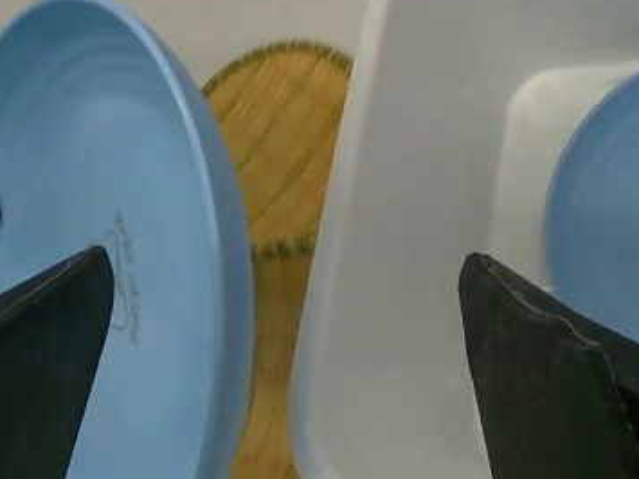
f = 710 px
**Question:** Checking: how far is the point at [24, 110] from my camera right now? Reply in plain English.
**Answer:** Measured from the camera, the point at [24, 110] is 27.8 centimeters away.

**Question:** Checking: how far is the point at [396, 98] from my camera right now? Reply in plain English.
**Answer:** Measured from the camera, the point at [396, 98] is 30.4 centimeters away.

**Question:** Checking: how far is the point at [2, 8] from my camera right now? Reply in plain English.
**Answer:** Measured from the camera, the point at [2, 8] is 79.2 centimeters away.

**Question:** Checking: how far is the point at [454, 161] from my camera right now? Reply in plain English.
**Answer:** Measured from the camera, the point at [454, 161] is 35.5 centimeters away.

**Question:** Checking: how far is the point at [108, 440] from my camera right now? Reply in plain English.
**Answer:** Measured from the camera, the point at [108, 440] is 24.0 centimeters away.

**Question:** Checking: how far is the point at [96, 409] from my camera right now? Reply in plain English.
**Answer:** Measured from the camera, the point at [96, 409] is 24.8 centimeters away.

